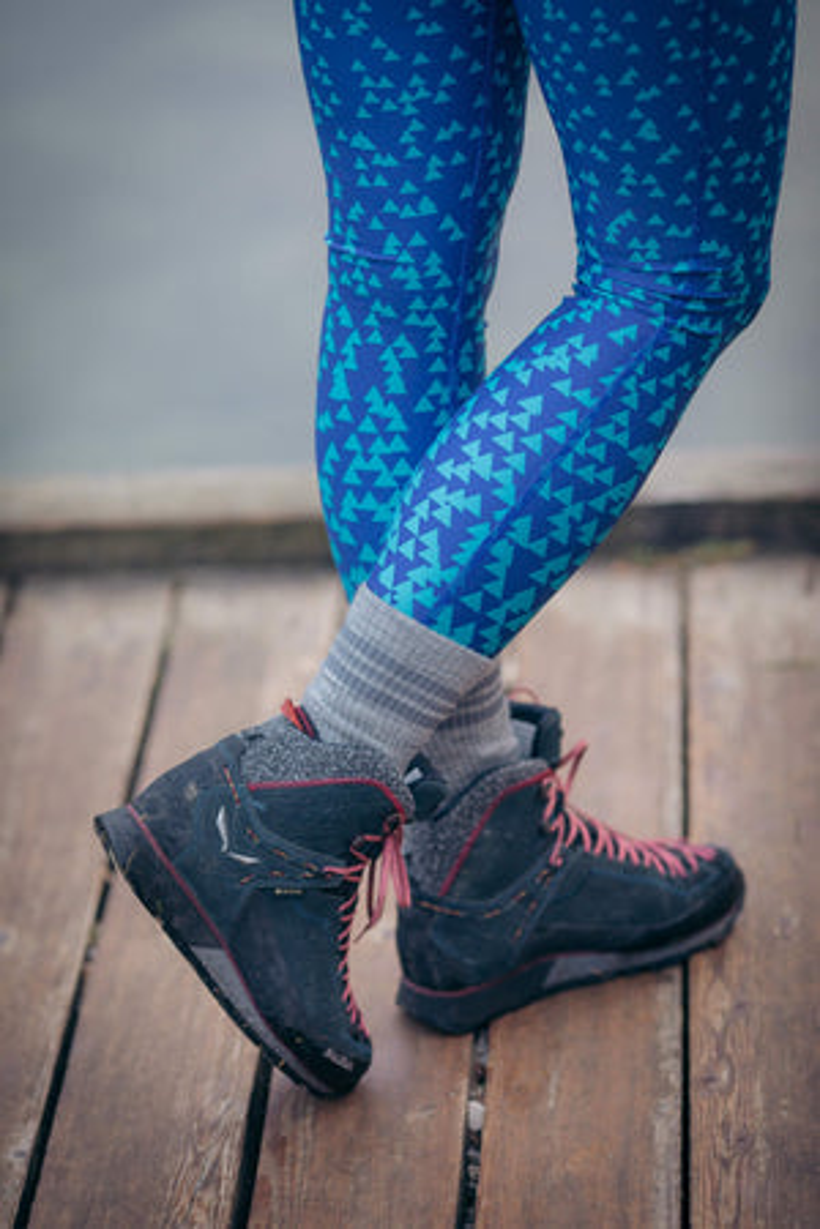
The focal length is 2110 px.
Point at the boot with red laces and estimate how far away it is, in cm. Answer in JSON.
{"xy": [545, 894], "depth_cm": 166.1}
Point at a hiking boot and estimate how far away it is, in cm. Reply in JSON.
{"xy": [271, 883], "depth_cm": 147.3}
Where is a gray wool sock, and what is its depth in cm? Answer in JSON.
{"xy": [389, 681], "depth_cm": 143.8}
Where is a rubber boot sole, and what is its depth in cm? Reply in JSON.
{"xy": [548, 979], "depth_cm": 167.7}
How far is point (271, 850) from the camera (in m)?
1.460
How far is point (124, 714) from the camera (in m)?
2.023
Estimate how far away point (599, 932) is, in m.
1.680
